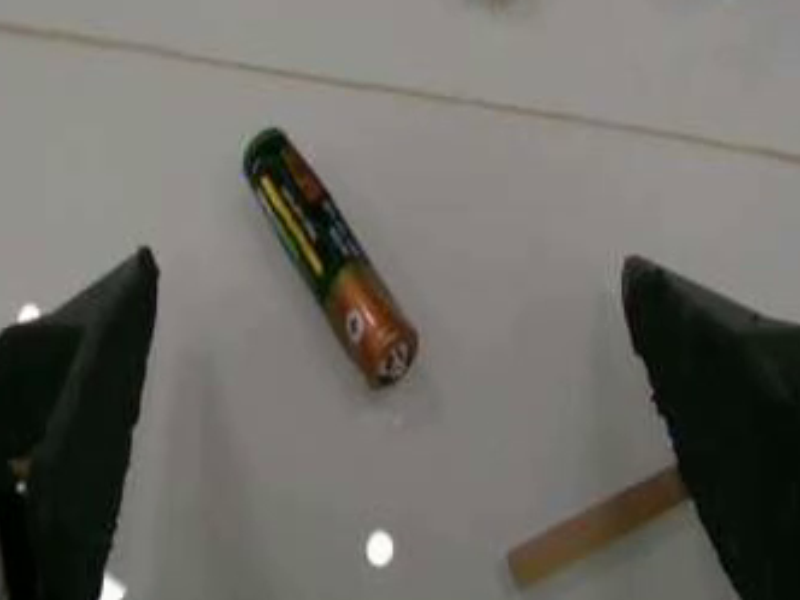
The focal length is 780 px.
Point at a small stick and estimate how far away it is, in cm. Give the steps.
Position in the image: (639, 504)
Opposite edges: (511, 573), (680, 481)
Size in the image = sqrt((680 - 511)**2 + (573 - 481)**2) = 192 px
Real size ~ 2.8 cm
Depth = focal length * real size / size in the image = 780 * 2.8 / 192 = 11.4 cm
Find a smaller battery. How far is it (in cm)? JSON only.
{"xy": [377, 336], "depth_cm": 12.3}
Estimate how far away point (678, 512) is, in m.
0.114
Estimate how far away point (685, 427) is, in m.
0.113
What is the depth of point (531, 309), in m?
0.132
